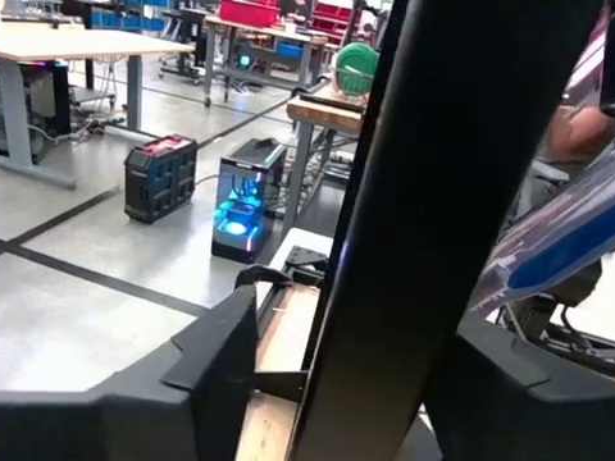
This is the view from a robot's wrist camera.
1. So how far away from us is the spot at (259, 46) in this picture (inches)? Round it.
152 inches
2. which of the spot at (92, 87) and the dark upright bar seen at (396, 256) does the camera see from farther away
the spot at (92, 87)
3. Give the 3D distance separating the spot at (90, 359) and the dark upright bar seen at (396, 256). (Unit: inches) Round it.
60 inches
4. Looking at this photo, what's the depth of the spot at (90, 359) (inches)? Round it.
52 inches
